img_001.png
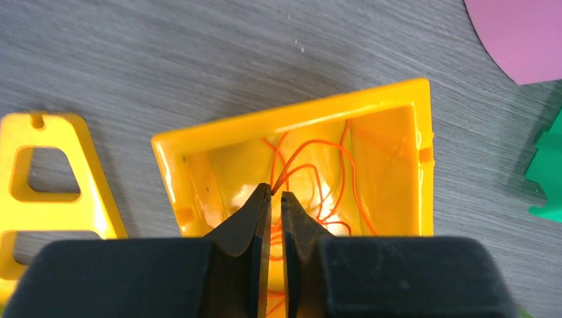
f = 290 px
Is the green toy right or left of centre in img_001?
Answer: right
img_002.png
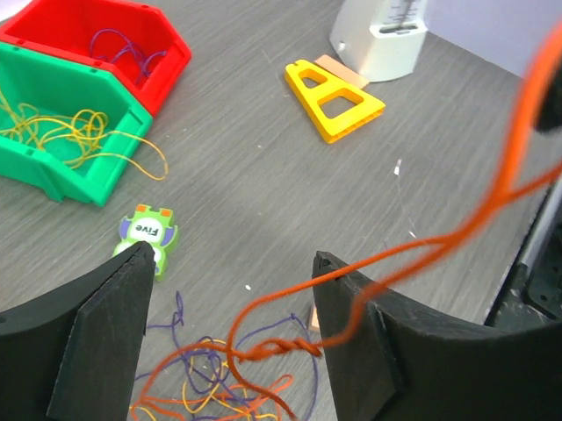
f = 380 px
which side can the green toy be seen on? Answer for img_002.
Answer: left
